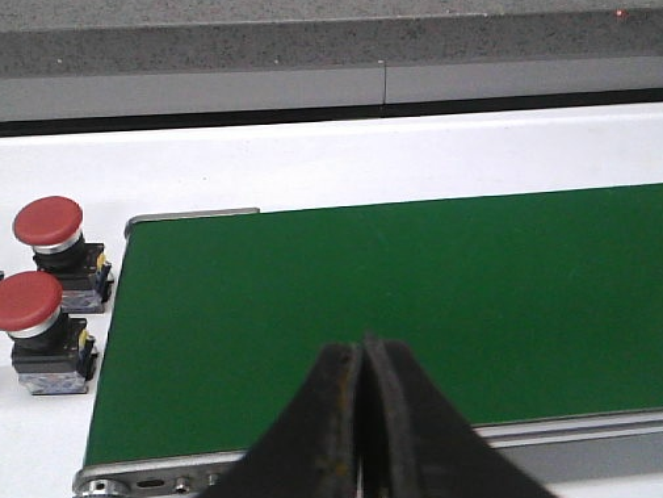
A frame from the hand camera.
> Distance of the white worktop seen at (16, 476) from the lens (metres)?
0.354
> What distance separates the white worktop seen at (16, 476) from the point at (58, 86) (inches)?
12.3
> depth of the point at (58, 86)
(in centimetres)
53.1
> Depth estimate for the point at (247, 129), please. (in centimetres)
55.6
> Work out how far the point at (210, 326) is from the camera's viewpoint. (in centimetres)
33.5
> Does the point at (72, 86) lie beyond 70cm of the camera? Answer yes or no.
no
